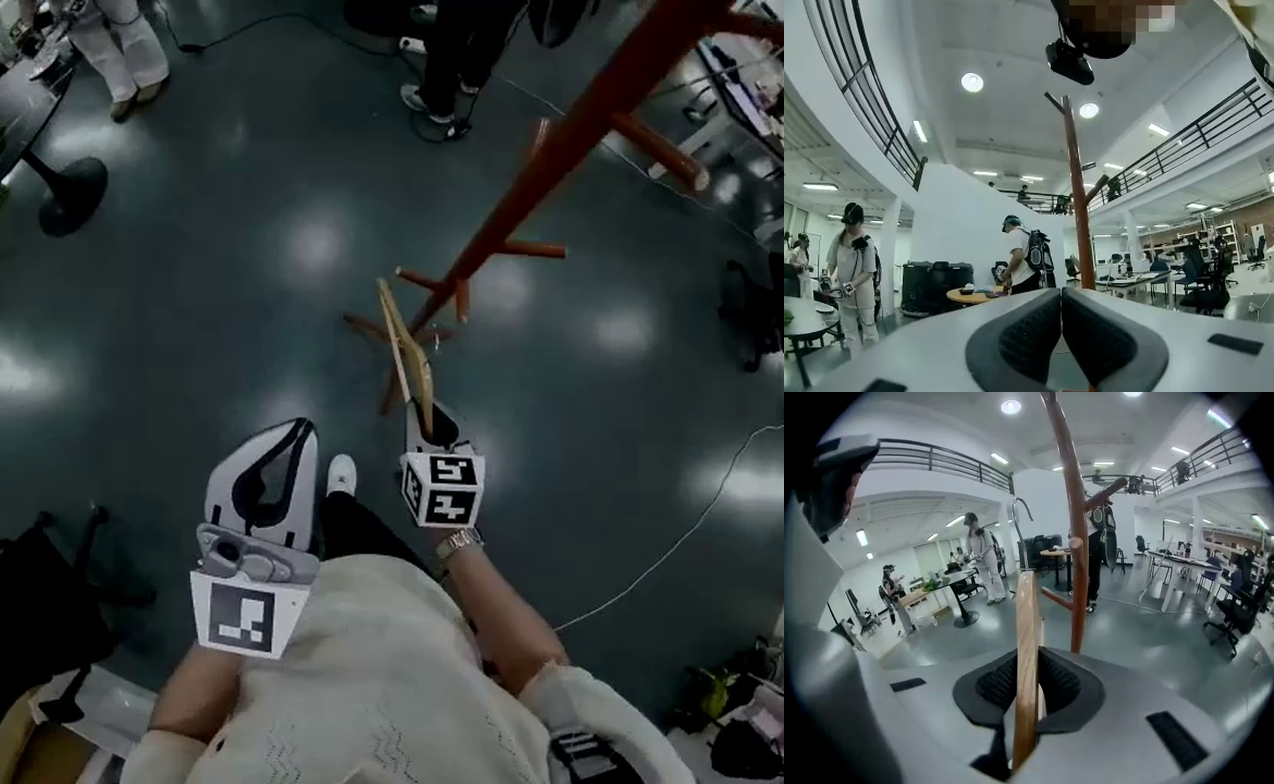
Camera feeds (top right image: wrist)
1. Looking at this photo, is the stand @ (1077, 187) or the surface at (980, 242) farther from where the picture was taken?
The surface at (980, 242).
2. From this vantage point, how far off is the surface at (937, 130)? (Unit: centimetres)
Around 586.8 centimetres.
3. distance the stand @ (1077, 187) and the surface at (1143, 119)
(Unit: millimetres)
Around 6928 millimetres.
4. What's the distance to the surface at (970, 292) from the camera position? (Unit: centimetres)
Around 198.7 centimetres.
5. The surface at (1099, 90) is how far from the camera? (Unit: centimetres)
Around 455.2 centimetres.
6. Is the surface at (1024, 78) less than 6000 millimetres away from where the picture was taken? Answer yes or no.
Yes.
